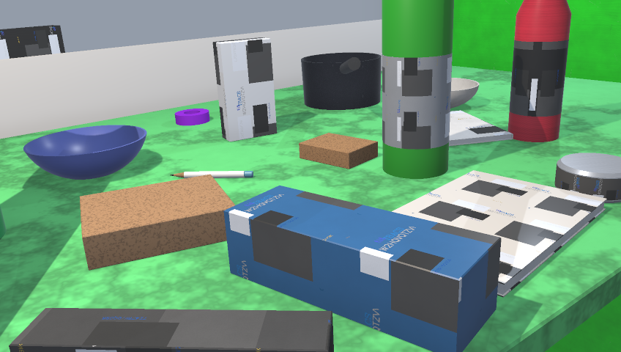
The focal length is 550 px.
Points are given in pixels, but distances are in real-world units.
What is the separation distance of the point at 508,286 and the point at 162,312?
272mm

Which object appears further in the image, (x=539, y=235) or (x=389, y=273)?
(x=539, y=235)

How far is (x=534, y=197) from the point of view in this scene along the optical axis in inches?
23.75

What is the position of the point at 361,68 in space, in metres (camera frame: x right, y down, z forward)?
(0.102, -0.214, 1.102)

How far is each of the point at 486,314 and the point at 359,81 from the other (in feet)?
2.490

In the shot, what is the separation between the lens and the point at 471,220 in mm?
555

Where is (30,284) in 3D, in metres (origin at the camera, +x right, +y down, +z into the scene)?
(-0.253, 0.098, 0.499)

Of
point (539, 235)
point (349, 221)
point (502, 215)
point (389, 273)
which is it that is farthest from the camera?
point (502, 215)

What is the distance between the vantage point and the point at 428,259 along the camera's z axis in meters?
0.379

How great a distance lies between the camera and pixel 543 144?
0.834 m

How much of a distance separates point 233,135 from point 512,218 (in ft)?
1.682

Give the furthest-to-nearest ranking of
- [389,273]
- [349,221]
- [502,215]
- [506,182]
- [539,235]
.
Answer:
[506,182], [502,215], [539,235], [349,221], [389,273]

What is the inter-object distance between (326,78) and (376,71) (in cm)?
10.6

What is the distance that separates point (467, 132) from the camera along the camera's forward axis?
88.2cm

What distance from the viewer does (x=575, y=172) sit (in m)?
0.616

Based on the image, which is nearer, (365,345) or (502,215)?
(365,345)

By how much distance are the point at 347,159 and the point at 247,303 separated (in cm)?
35.0

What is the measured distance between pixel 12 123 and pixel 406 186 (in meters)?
0.770

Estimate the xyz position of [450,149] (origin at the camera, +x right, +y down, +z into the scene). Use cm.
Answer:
(21.1, -4.0, 83.1)

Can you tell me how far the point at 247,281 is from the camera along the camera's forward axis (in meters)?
0.485

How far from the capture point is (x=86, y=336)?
35.3 centimetres

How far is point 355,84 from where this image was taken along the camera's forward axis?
3.637 feet

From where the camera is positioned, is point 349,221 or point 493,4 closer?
point 349,221
